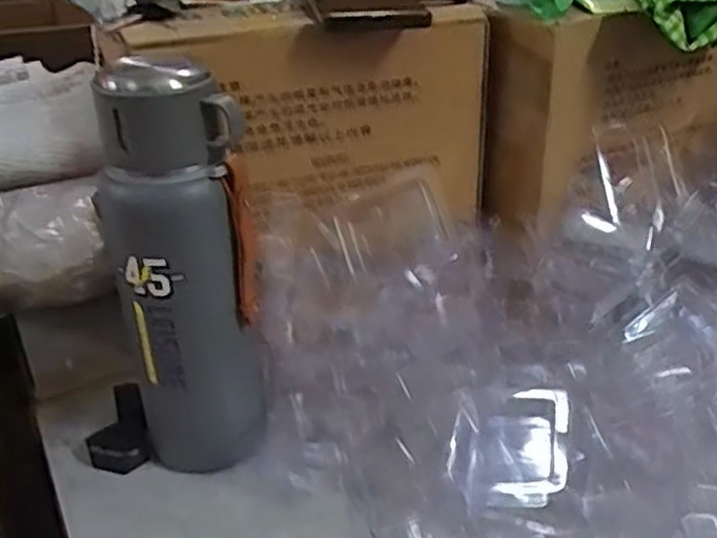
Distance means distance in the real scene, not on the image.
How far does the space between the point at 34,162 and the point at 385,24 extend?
0.29 metres

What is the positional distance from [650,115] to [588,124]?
3.14 inches

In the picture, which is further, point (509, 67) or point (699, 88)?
point (699, 88)

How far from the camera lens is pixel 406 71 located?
57.9 centimetres

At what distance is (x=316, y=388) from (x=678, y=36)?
0.38 meters

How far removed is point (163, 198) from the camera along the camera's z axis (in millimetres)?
420

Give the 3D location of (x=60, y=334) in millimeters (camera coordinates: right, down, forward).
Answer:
(-280, 62, 713)

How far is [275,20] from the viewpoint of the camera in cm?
55.8

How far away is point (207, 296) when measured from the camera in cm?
45.6

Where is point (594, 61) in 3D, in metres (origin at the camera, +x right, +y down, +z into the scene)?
(0.194, -0.171, 0.580)

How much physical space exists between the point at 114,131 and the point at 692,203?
0.46 m

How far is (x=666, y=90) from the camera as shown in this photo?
640 millimetres

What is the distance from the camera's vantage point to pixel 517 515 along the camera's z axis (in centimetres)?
43.7

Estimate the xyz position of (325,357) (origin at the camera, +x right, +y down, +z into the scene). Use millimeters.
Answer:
(-24, 66, 550)

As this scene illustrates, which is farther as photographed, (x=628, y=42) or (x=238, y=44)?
(x=628, y=42)

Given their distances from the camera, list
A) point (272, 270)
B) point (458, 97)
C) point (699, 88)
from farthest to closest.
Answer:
point (699, 88), point (458, 97), point (272, 270)

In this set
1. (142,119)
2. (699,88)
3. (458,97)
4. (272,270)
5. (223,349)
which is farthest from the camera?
(699,88)

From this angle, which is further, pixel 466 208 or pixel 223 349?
pixel 466 208

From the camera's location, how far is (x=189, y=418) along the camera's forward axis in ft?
1.70

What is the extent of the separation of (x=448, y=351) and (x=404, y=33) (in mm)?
244

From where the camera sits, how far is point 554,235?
0.57 m

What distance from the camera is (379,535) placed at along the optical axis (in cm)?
46.7

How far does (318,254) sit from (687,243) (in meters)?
0.32
